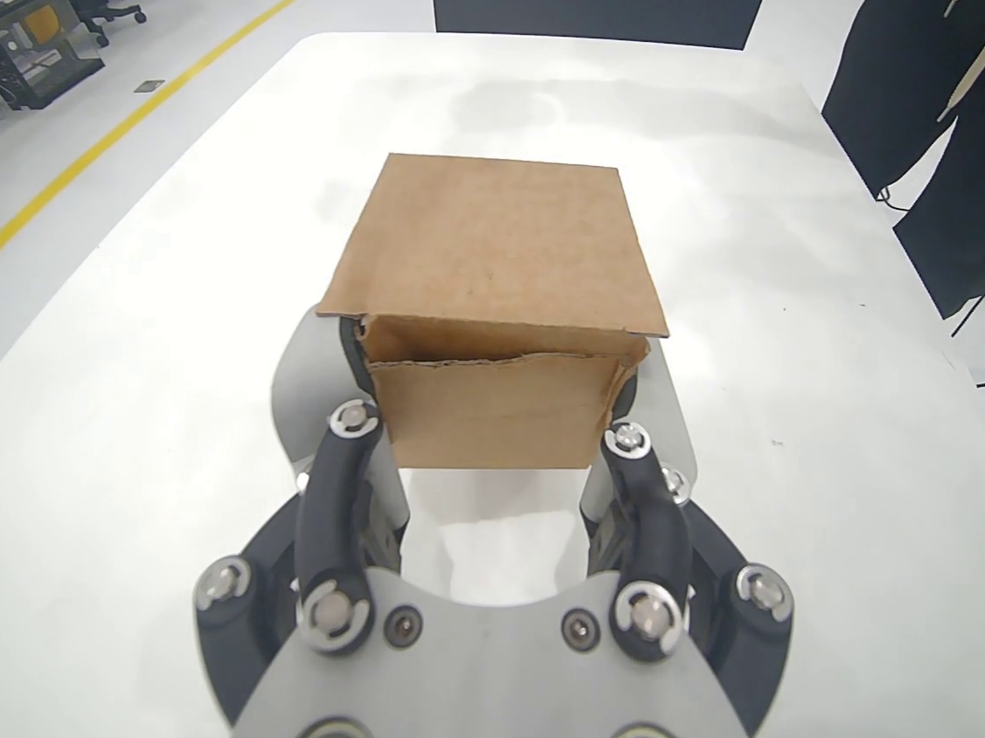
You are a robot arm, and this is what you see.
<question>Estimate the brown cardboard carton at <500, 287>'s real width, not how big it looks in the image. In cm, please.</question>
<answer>8 centimetres.</answer>
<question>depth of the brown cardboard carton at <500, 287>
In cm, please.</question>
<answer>10 centimetres.</answer>
